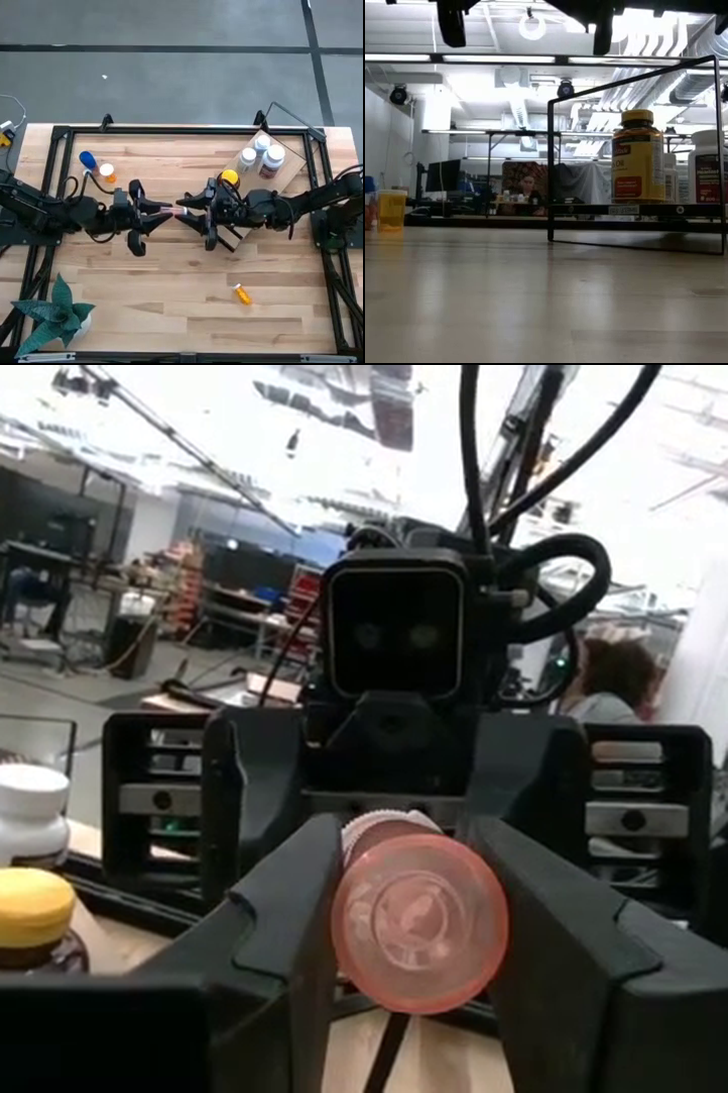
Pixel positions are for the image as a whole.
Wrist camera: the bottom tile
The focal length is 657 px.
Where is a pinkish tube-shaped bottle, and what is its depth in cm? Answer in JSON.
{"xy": [417, 932], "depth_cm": 8.1}
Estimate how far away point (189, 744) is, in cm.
25.4
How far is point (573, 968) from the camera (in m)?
0.066
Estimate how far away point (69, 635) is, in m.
5.319
